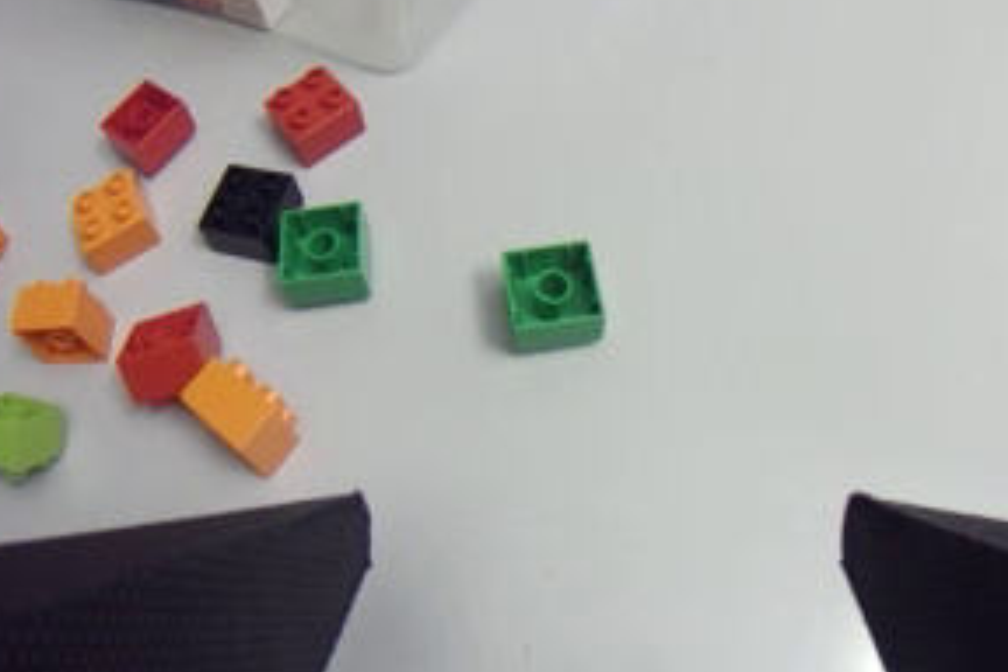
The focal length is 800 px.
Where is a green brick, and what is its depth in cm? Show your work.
Pixel: (558, 316)
Opposite edges: (509, 303), (599, 290)
Size in the image = √((599 - 509)² + (303 - 290)²) = 91 px
True size ≈ 3.3 cm
Depth = focal length × true size / size in the image = 800 × 3.3 / 91 = 29.0 cm
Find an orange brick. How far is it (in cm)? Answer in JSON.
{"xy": [239, 407], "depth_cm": 23.7}
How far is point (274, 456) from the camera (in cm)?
25.1
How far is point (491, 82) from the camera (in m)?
0.345
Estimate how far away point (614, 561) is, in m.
0.254
